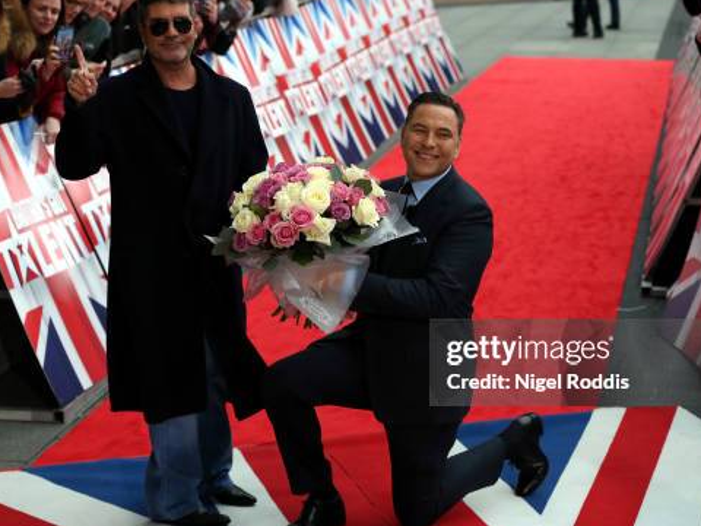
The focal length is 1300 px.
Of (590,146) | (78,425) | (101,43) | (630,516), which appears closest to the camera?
(630,516)

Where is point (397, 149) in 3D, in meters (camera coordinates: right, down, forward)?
(0.49, -1.16, 13.32)

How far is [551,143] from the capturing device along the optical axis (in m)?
13.2

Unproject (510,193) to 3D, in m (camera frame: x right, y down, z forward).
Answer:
(1.37, -0.59, 11.13)

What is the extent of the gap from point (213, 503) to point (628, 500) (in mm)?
1775

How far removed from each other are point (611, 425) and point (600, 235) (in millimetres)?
3764

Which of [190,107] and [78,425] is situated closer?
[190,107]

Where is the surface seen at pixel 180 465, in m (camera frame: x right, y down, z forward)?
(-0.69, 0.82, 5.25)

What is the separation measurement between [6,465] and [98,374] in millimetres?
1096

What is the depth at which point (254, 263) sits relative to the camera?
469cm

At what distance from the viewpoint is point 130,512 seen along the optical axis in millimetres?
5518

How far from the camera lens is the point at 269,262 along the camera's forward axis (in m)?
4.64

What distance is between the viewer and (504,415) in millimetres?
6610

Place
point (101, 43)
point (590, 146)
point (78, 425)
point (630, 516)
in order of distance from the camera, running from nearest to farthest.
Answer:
1. point (630, 516)
2. point (78, 425)
3. point (101, 43)
4. point (590, 146)

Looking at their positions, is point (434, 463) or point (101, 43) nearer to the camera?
point (434, 463)

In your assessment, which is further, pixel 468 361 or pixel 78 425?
pixel 78 425

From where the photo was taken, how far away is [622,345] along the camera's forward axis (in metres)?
7.62

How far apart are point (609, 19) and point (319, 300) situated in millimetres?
20320

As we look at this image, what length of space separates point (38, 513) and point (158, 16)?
7.16 feet

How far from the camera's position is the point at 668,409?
6.59 m

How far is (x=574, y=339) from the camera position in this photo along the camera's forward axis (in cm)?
783

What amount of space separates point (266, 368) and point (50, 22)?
326 centimetres

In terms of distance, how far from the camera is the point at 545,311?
8181mm
